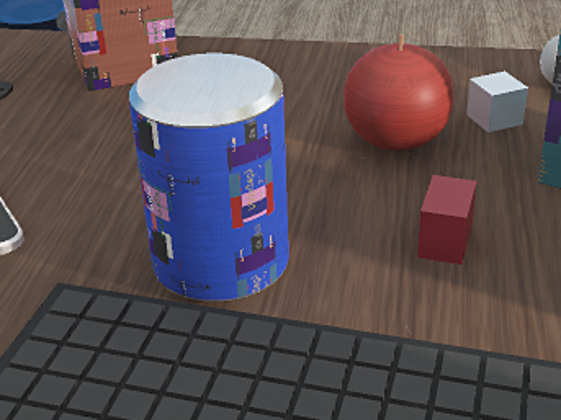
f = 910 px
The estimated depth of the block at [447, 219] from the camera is 47.6 cm.
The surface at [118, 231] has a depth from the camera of 52.6 cm.
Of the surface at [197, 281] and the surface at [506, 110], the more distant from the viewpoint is the surface at [506, 110].
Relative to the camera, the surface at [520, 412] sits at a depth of 38.1 cm.
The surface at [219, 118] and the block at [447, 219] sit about 14.1 cm from each other.
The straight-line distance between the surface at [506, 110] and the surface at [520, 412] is 27.4 cm.
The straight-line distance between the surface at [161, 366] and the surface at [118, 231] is 13.8 cm.
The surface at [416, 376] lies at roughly 39.6 cm from the camera.
